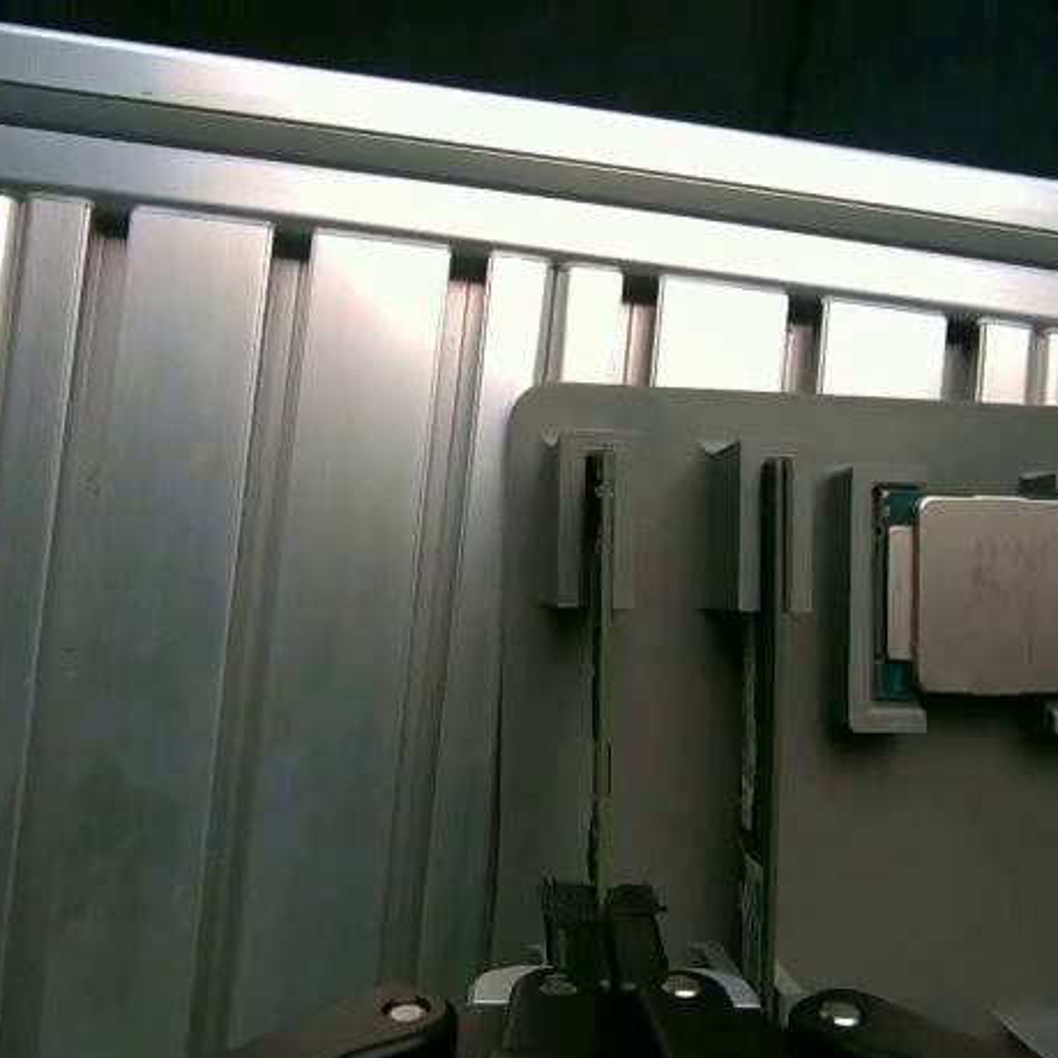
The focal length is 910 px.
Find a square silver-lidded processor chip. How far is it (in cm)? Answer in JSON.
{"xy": [996, 621], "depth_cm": 19.4}
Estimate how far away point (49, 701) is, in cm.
19.6
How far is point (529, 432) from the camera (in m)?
0.202
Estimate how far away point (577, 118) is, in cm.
21.1
